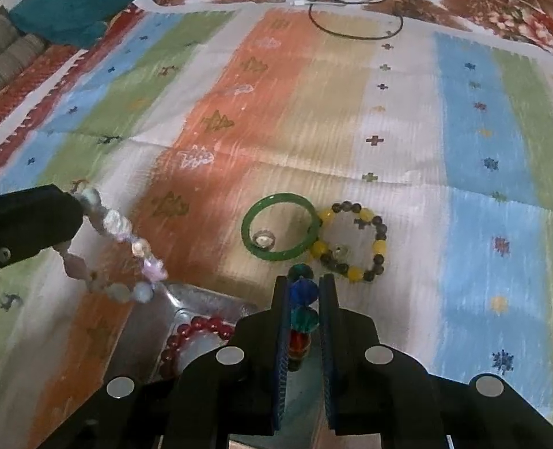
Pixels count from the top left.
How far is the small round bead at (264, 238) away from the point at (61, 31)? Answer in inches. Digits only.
28.3
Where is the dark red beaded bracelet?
The dark red beaded bracelet is in the grey container.
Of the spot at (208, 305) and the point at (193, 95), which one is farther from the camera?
point at (193, 95)
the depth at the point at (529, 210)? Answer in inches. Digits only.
12.1
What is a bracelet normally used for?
Wearing on the wrist
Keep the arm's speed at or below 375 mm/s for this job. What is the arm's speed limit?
375 mm/s
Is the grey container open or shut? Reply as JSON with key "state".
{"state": "open"}
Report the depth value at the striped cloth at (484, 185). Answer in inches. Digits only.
13.0
